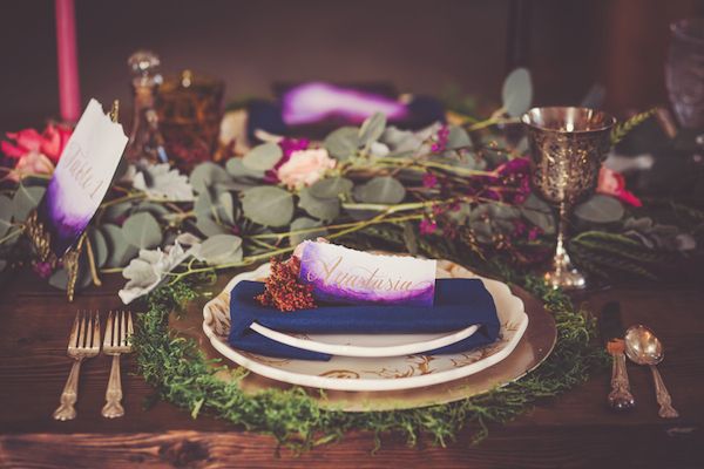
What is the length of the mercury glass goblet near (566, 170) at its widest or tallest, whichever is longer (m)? 0.177 m
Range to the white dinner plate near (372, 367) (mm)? 1157 mm
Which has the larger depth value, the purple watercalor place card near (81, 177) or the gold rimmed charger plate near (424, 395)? the purple watercalor place card
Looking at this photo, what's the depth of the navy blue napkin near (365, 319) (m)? 1.189 m
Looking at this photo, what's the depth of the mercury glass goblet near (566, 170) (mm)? 1359 mm
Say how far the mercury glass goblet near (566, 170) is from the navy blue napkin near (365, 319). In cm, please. 29.5 cm
